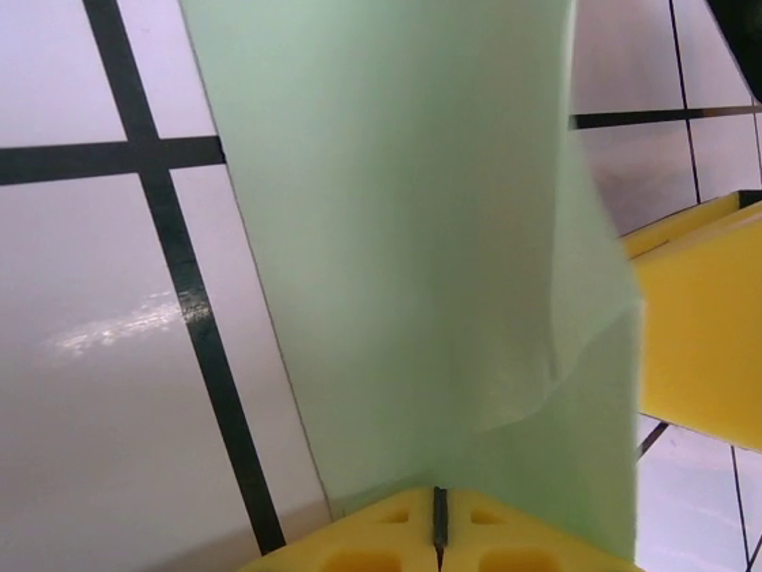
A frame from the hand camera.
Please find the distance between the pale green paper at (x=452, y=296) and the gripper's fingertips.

0.039 metres

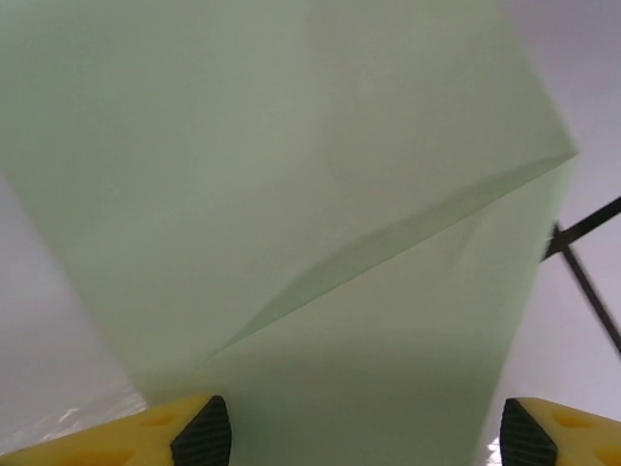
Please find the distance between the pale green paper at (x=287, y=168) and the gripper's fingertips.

0.062 metres

